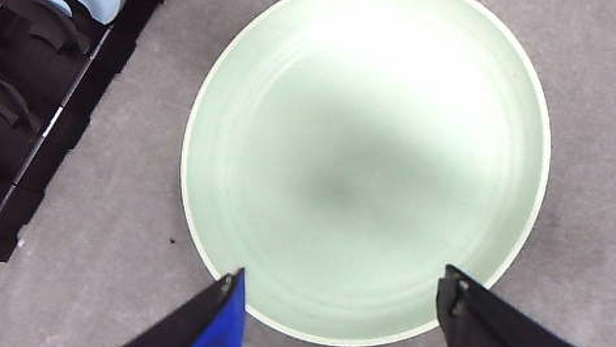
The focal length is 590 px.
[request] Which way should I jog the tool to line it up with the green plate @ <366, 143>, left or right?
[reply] Right.
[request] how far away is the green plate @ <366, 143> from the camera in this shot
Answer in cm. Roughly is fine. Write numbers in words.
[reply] Thirty-four centimetres.
